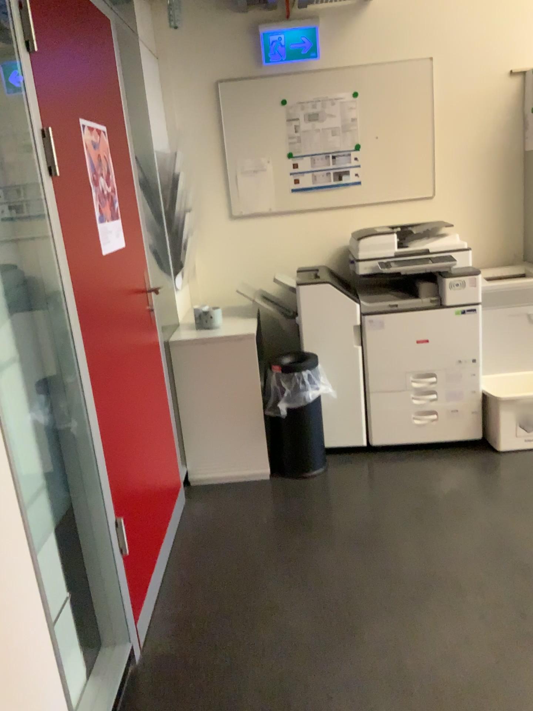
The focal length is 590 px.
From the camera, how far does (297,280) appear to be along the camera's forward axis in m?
3.40

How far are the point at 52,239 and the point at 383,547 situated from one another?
66.6 inches

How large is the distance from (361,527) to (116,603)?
3.56ft

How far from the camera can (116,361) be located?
81.3 inches

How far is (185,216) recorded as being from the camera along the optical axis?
352 centimetres

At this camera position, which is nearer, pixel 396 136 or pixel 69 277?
pixel 69 277

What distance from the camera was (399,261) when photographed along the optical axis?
3.18 m

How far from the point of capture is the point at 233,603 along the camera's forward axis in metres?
2.12

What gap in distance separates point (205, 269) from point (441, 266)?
54.9 inches

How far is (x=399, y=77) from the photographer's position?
3.32 meters

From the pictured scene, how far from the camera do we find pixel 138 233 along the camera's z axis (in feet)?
7.87

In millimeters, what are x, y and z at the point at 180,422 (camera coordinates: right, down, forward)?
(-421, 369, 2947)

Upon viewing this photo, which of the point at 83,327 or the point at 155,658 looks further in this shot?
the point at 155,658

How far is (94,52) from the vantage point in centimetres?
204

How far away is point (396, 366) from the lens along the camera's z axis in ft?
10.0

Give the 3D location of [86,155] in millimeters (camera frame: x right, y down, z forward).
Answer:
(-581, -623, 1927)

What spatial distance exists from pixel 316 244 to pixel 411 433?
1.24m

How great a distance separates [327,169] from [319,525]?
2.01 meters

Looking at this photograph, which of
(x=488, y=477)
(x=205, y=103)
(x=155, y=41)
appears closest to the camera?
(x=488, y=477)

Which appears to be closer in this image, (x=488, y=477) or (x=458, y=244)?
(x=488, y=477)

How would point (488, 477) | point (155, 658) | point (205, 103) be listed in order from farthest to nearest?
1. point (205, 103)
2. point (488, 477)
3. point (155, 658)

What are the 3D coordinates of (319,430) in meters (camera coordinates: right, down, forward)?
(0.27, 0.42, 3.00)

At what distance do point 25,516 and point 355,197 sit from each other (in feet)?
8.76
